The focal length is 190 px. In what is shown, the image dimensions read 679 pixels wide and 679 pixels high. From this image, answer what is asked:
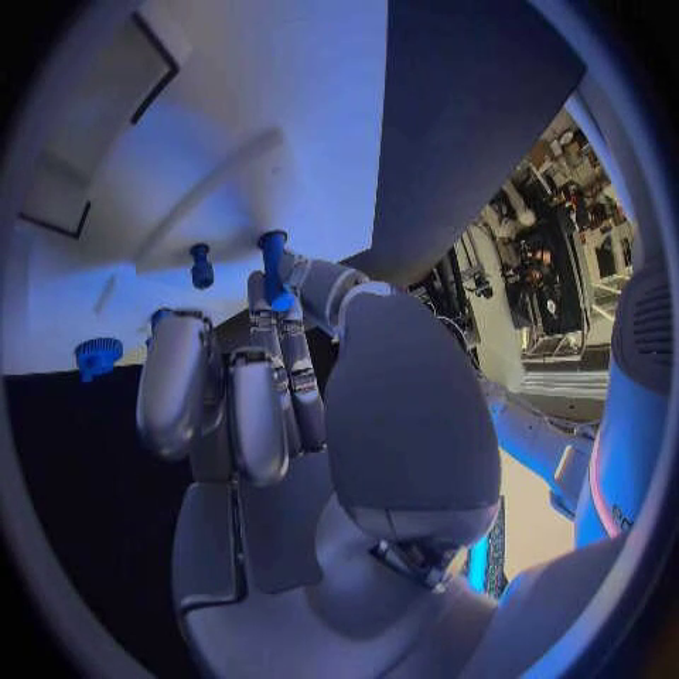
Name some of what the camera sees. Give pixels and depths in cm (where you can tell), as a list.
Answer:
- board (283, 99)
- smaller blue peg (202, 263): 9.3 cm

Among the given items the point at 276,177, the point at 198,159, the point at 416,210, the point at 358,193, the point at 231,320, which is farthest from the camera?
the point at 231,320

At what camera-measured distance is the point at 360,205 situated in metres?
0.139

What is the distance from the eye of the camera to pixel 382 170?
11.0 cm

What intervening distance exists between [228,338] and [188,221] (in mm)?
299

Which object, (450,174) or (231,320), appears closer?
(450,174)

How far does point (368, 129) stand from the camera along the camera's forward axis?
0.078 metres

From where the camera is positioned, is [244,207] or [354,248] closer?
[244,207]

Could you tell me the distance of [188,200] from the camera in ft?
0.222

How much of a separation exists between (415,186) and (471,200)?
0.374 ft

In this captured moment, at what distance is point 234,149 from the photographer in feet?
0.199

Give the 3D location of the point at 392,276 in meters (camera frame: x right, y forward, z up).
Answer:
(0.125, 0.392, 0.106)

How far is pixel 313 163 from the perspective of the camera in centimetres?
8.7

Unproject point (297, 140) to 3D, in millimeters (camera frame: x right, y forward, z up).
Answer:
(-18, 71, 75)

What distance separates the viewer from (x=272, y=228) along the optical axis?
0.387ft

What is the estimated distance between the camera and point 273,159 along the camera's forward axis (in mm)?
74

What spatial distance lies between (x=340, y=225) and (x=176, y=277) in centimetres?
13.6

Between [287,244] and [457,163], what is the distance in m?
0.157
